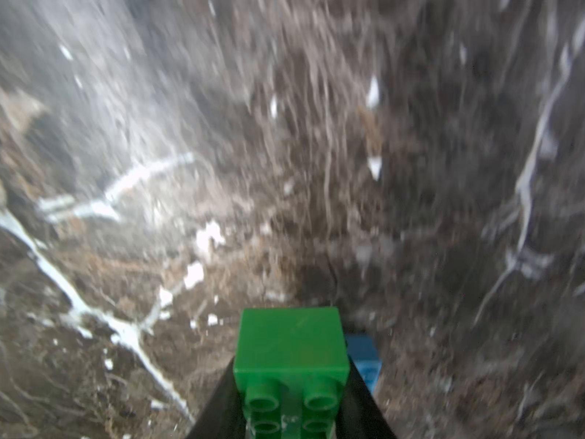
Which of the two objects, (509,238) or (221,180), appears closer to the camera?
(221,180)

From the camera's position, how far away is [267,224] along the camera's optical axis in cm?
11.8

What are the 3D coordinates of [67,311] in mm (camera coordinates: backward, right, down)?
(-122, -116, 44)

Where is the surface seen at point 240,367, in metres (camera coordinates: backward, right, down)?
(-0.066, -0.014, 0.038)

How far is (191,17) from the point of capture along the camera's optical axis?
85mm

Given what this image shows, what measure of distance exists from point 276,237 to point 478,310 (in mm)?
138

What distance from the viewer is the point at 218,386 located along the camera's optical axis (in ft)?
0.239

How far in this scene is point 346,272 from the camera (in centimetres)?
13.4

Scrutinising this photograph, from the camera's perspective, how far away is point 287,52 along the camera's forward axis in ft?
0.304

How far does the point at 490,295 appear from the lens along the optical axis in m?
0.154

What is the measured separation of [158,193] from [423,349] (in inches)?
7.17

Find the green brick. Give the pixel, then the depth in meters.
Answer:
(290, 338), 0.072 meters

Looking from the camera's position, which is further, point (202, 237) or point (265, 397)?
point (202, 237)

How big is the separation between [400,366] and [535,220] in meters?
0.115

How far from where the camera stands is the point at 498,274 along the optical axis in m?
0.148

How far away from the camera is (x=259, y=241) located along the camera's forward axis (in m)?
0.120

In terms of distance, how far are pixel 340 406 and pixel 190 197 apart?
3.64 inches
